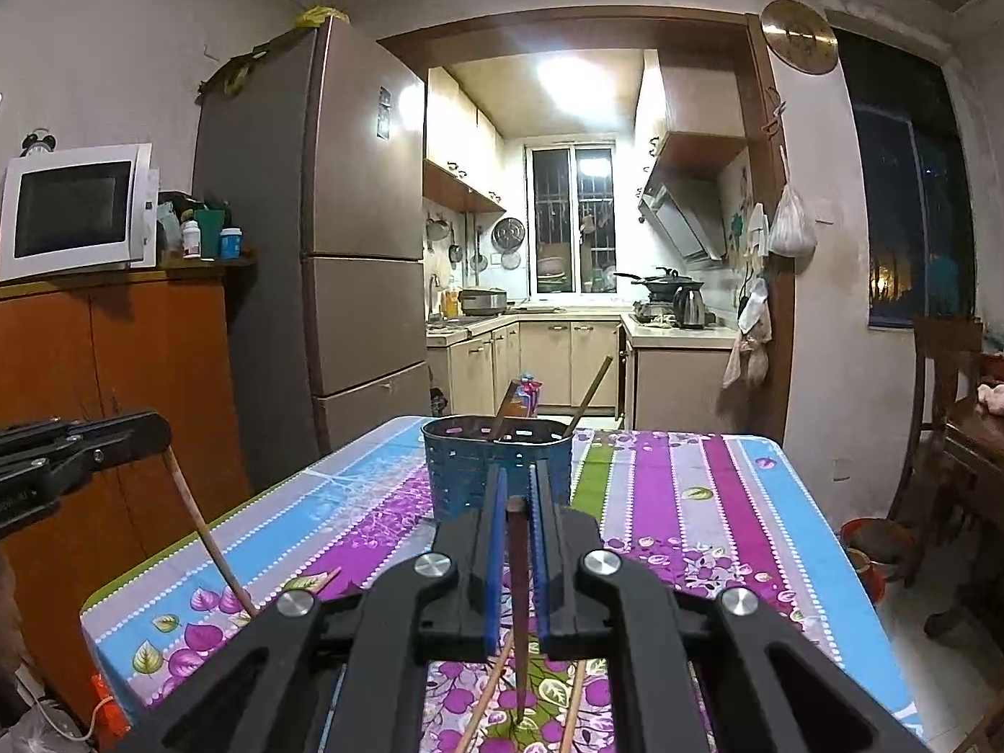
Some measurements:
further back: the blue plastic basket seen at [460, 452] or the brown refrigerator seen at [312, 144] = brown refrigerator
